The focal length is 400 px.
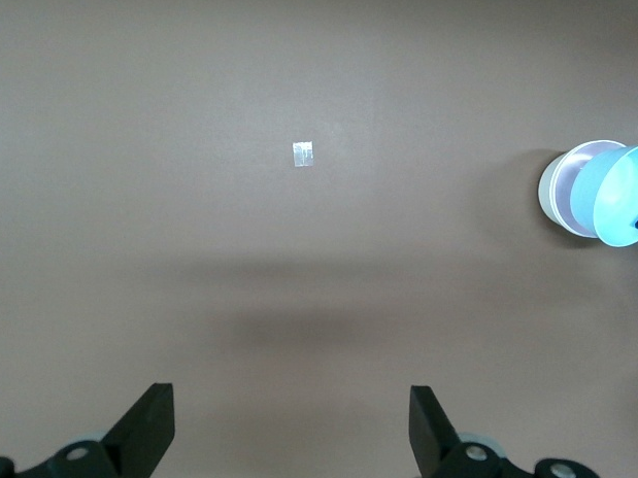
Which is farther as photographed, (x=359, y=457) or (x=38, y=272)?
(x=359, y=457)

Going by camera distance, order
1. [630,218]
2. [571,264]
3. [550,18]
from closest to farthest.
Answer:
[630,218]
[550,18]
[571,264]

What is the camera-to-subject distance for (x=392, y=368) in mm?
547

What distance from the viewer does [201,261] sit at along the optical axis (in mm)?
520

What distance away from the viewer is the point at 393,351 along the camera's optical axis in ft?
1.787

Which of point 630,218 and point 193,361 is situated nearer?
point 630,218

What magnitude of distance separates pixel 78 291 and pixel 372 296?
386 millimetres

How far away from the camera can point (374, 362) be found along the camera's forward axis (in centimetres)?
54.5

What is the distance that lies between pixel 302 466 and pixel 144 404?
0.506 metres

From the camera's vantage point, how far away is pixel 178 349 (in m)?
0.532

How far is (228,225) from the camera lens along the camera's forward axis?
20.32 inches

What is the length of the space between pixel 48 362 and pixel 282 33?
1.723 feet

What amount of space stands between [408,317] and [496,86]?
1.057 feet

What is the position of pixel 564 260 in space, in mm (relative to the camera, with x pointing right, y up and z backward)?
(335, -29, -543)

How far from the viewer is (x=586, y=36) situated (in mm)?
506

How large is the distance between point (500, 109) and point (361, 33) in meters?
0.203

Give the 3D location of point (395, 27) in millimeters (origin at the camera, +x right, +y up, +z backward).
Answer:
(94, 263, -495)

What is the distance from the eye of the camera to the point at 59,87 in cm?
48.4

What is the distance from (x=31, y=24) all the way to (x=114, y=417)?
50.9 cm

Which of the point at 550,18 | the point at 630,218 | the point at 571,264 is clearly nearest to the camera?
the point at 630,218

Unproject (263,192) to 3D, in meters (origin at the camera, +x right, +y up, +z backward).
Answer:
(-0.071, 0.060, -0.513)

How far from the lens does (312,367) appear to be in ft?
1.779

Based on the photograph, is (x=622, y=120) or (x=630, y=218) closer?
(x=630, y=218)
